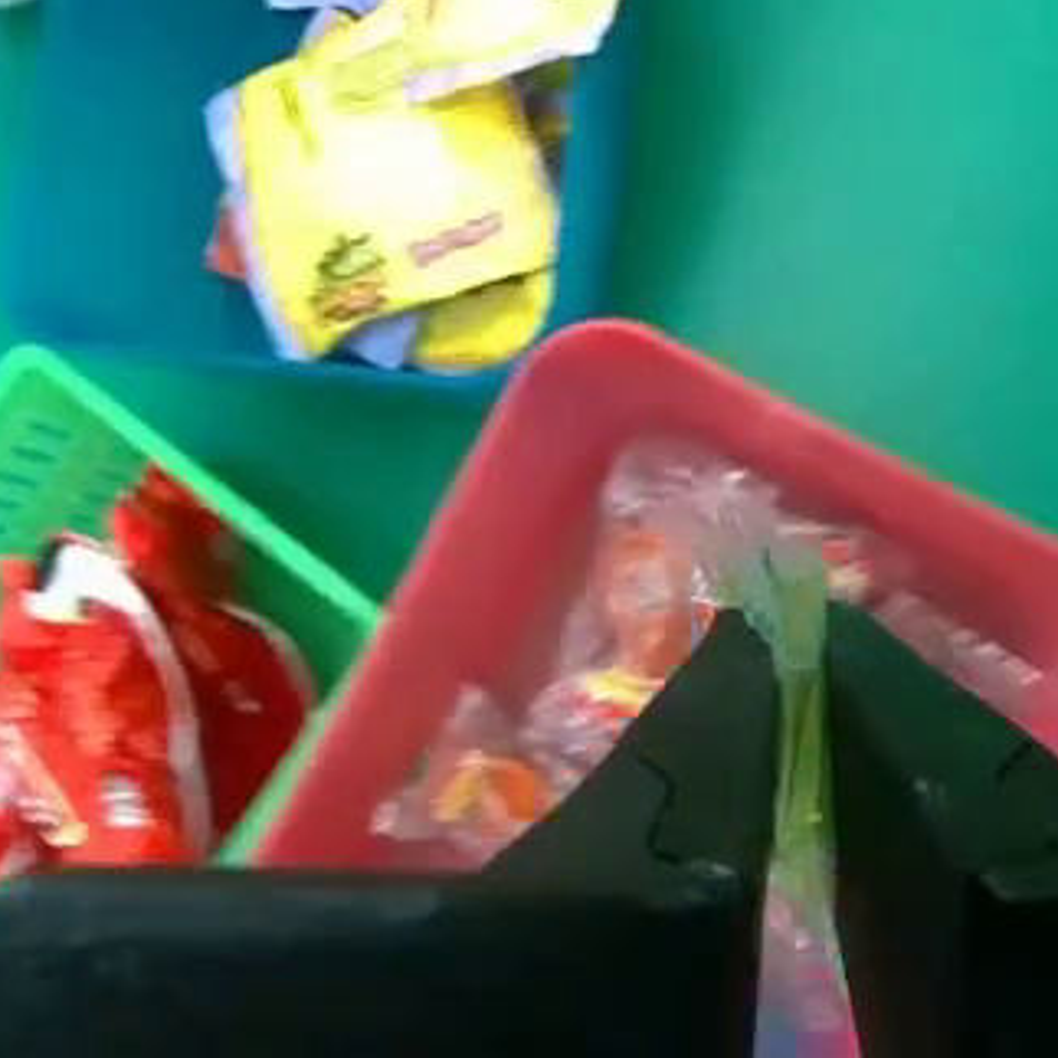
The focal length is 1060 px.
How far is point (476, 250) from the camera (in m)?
0.252
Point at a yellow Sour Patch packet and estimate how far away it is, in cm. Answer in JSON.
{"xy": [401, 207], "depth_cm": 25.4}
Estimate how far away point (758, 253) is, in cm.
27.0
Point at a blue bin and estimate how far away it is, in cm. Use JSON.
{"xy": [162, 31], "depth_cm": 26.5}
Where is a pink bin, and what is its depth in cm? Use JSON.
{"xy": [614, 388], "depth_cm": 22.3}
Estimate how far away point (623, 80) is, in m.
0.256
